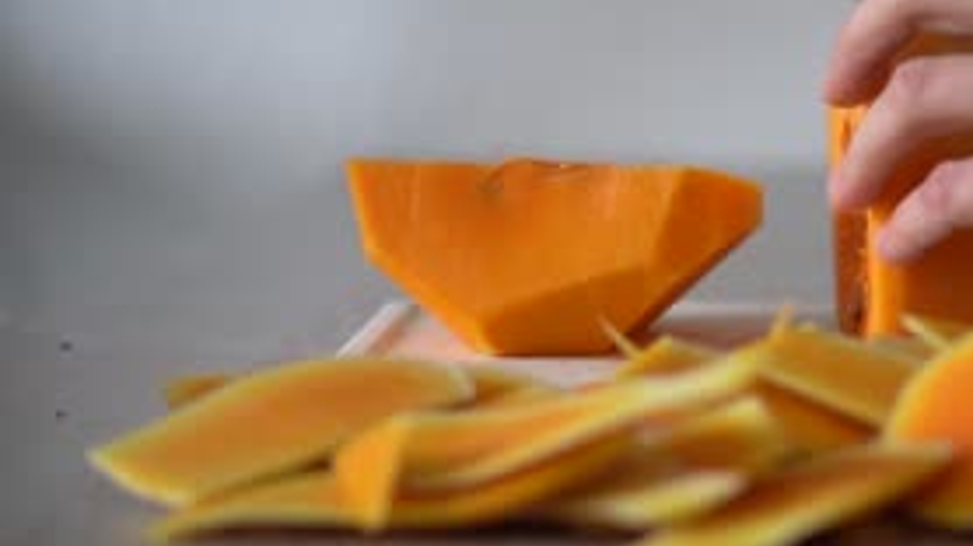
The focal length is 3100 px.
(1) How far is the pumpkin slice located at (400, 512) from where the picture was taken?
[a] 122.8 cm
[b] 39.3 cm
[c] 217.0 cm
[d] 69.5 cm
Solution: d
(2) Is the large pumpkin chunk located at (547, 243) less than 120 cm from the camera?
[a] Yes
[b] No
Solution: a
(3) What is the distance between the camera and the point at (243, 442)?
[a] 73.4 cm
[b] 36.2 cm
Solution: a
